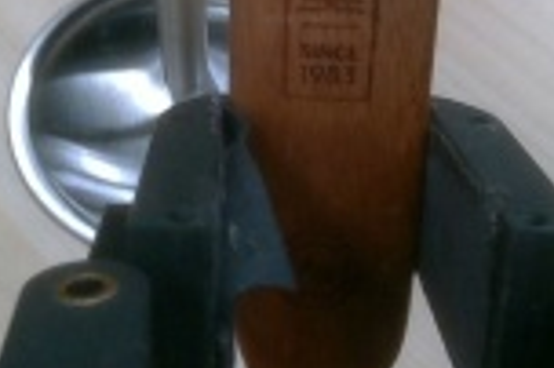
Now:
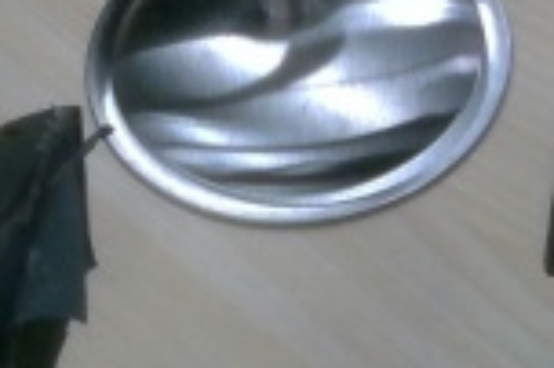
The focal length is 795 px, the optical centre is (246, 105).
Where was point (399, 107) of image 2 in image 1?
hidden
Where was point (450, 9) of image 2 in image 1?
hidden
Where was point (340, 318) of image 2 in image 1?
hidden
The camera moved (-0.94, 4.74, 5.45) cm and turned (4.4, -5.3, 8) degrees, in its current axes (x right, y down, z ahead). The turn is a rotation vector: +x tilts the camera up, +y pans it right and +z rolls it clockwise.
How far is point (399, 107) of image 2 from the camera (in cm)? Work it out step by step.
Same point in image 1: hidden, so can't triangulate
Estimated depth ≈ 25.7 cm
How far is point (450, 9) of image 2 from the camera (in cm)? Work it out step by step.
Same point in image 1: hidden, so can't triangulate
Estimated depth ≈ 27.7 cm
